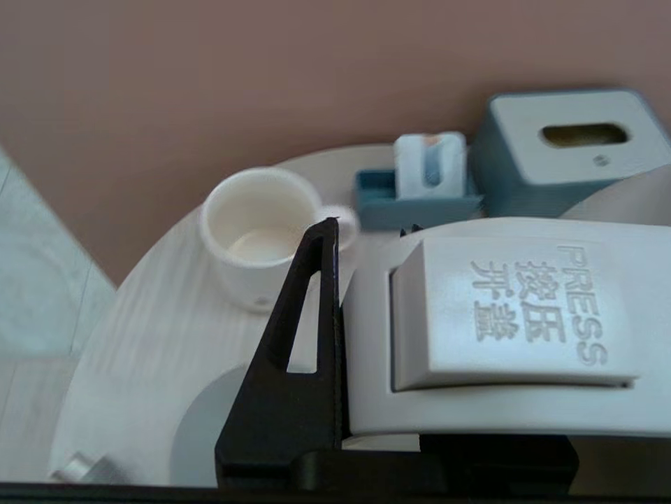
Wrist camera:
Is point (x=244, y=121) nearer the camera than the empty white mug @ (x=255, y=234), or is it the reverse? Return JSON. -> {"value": "empty white mug @ (x=255, y=234)"}
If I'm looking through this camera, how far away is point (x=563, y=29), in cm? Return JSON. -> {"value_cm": 42.2}
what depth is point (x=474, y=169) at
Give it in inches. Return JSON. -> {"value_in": 19.9}
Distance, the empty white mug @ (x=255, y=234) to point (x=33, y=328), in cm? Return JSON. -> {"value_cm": 106.6}
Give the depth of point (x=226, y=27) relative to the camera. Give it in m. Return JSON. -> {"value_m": 0.402}
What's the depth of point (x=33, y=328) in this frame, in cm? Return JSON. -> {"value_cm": 118.5}
